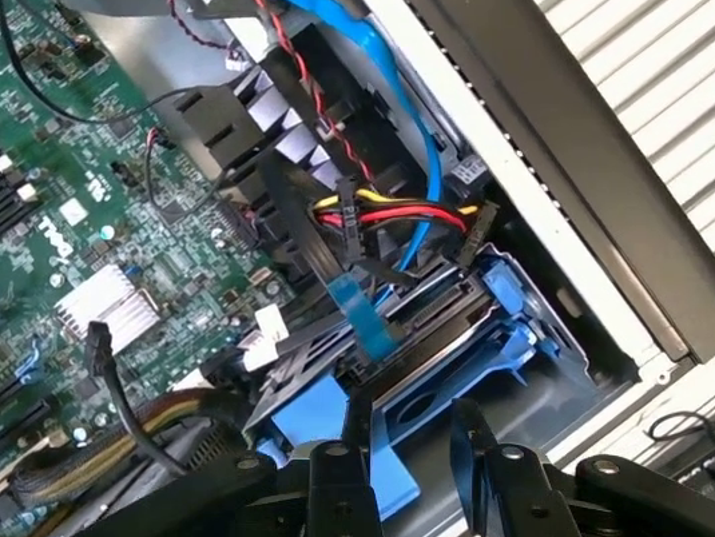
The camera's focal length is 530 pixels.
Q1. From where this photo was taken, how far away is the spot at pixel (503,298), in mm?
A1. ~183 mm

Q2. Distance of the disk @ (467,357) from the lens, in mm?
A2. ~233 mm

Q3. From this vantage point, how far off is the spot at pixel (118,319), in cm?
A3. ~31.5 cm

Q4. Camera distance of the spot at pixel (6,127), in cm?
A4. ~31.8 cm

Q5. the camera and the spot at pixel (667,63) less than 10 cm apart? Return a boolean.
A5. False

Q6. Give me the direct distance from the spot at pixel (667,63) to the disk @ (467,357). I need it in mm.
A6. ~258 mm

